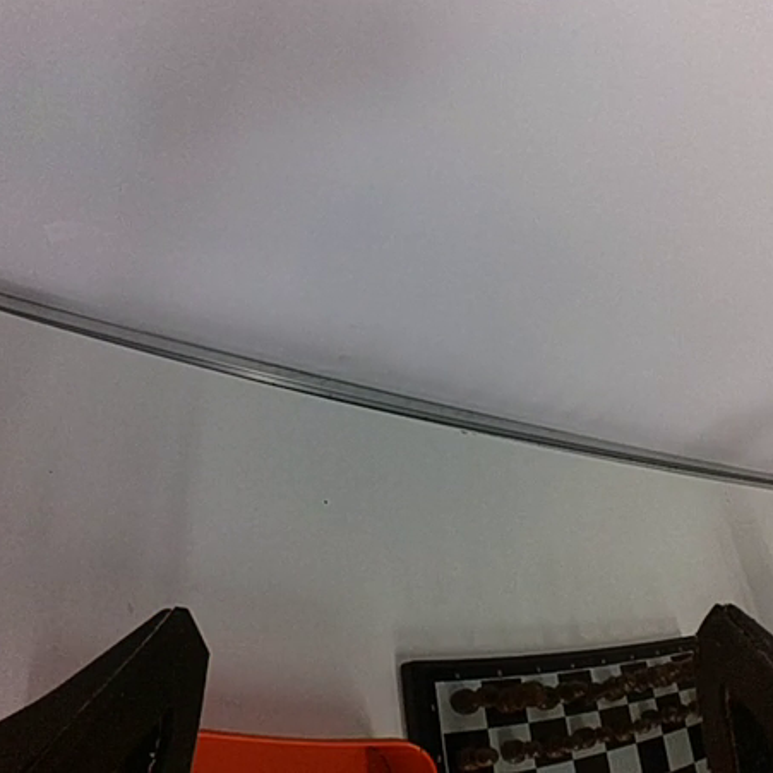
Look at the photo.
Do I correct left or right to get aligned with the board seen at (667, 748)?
right
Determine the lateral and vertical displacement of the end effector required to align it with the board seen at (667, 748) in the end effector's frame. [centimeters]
right 16.7, then down 33.5
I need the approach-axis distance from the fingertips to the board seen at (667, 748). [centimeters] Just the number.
12.9
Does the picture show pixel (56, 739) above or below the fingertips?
below
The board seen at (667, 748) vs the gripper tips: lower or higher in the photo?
lower
